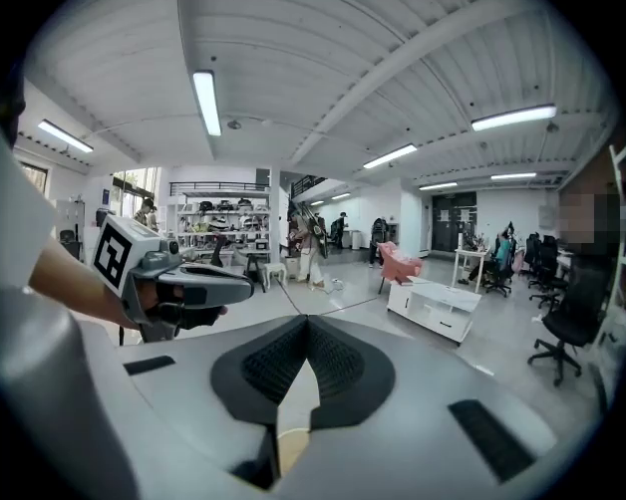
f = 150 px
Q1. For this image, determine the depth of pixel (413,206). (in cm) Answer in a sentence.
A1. Pixel (413,206) lies at roughly 455.2 cm from the camera.

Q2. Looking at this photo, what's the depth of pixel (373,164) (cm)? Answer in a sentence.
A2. Measured from the camera, pixel (373,164) is 277.5 cm away.

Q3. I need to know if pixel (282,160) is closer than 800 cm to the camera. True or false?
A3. True.

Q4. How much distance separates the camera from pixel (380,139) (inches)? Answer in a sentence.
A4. Pixel (380,139) sits 95.9 in from the camera.

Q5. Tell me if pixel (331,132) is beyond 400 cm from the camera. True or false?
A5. False.

